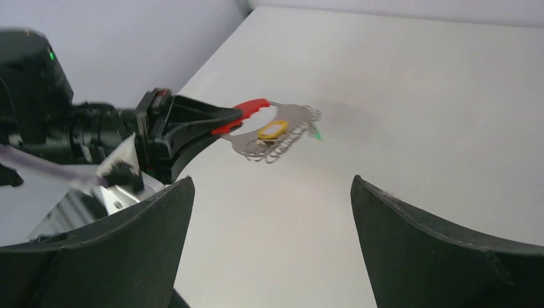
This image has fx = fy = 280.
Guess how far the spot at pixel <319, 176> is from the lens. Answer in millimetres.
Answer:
471 millimetres
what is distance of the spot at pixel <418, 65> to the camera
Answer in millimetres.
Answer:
518 millimetres
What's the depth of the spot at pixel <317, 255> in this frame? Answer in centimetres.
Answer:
40.5 centimetres
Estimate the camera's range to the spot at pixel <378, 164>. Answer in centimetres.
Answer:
44.4 centimetres
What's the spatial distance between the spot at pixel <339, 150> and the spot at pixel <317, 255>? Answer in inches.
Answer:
7.1 inches
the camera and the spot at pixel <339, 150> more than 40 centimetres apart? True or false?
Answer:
true
